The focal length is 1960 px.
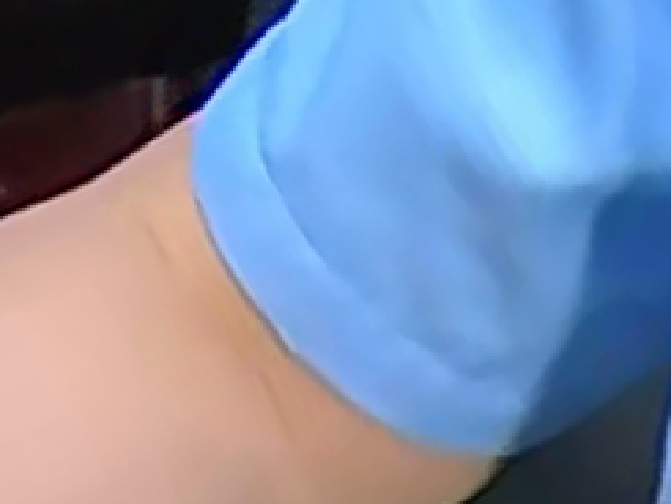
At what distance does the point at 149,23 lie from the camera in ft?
2.903

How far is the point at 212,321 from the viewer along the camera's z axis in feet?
1.141

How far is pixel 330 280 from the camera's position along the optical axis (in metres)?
0.338

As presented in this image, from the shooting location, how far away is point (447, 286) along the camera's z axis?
328 millimetres

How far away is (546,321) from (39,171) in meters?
0.602

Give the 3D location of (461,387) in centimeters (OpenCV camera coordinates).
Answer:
(2.2, 2.3, 34.0)

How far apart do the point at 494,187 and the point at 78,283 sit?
80 mm

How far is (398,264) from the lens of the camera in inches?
13.03

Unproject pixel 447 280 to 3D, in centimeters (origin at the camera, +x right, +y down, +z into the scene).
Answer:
(1.8, 0.5, 32.7)

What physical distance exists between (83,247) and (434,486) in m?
0.079

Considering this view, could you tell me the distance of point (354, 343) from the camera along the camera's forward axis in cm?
34.3

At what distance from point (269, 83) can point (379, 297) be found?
4.5 cm

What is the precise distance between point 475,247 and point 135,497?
70 millimetres

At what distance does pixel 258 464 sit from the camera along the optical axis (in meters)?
0.341

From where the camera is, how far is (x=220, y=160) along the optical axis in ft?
1.145

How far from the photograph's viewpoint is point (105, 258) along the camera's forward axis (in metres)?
0.357

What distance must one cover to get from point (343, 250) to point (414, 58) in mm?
35

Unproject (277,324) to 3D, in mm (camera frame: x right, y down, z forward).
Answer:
(-10, 13, 350)
